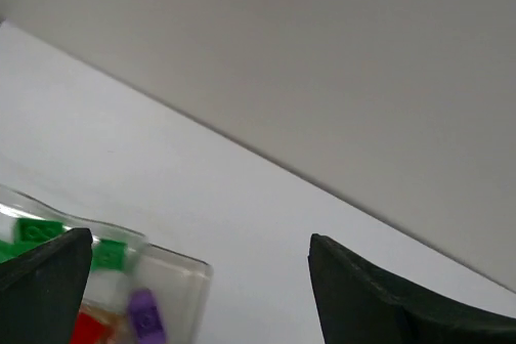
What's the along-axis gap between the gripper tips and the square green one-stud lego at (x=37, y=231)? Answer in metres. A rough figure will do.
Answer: 0.15 metres or so.
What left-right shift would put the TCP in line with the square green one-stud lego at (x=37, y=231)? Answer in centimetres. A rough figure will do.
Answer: It comes to 18 centimetres to the left.
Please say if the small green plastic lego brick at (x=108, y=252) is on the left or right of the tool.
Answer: My answer: left.
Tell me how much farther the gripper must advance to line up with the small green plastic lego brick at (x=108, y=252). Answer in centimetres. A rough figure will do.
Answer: Roughly 15 centimetres ahead of the tips.
